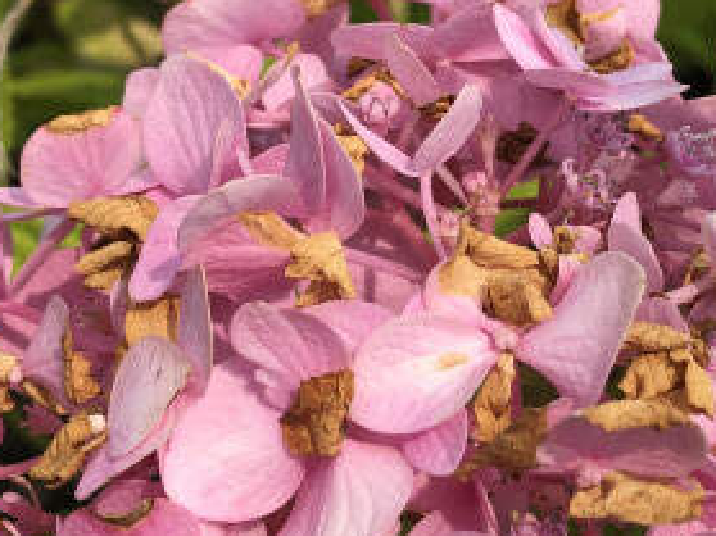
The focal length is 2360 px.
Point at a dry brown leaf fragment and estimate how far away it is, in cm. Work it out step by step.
Pixel: (637, 501)
Endpoints: (568, 503), (704, 501)
Apparent span = sqrt((704 - 568)^2 + (503 - 501)^2) = 136 px
True span ≈ 1.6 cm
Depth = focal length * true span / apparent span = 2360 * 1.6 / 136 = 27.8 cm
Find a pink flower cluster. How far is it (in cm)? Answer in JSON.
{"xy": [414, 478], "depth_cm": 28.8}
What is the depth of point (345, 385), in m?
0.285
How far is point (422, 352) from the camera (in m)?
0.287
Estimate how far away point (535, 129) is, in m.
0.330
